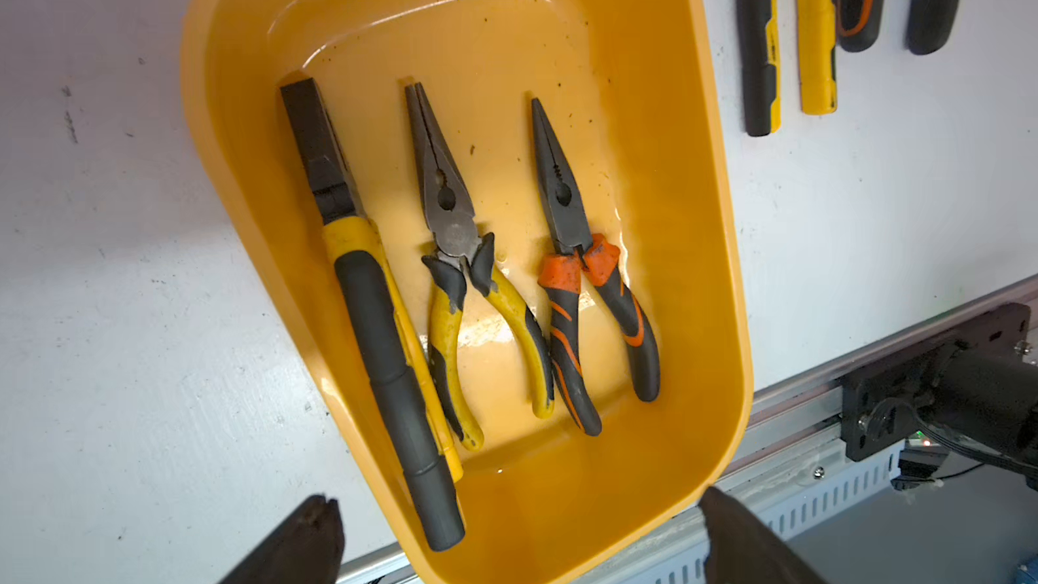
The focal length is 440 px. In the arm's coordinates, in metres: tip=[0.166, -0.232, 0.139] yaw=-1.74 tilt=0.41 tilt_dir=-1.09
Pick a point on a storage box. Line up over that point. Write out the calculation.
Storage box: pixel (498, 23)
Going straight down, the gripper lands at: (433, 333)
Gap right in the image ~ 0.034 m
Gap up in the image ~ 0.127 m
Image right, in the arm's axes = (cos(yaw), sin(yaw)) = (cos(-1.74), sin(-1.74)) = (-0.168, -0.986)
Image up, in the arm's axes = (-sin(yaw), cos(yaw)) = (0.986, -0.168)
Move = gap right * image right + gap up * image up = 0.034 * (-0.168, -0.986) + 0.127 * (0.986, -0.168) = (0.120, -0.055) m
Target = tip + move = (0.166, -0.232) + (0.120, -0.055) = (0.286, -0.287) m
Distance to move = sqrt(0.120**2 + (-0.055)**2) = 0.132 m
Lined up before moving (within 0.02 m)? 0.132 >= 0.02, so no
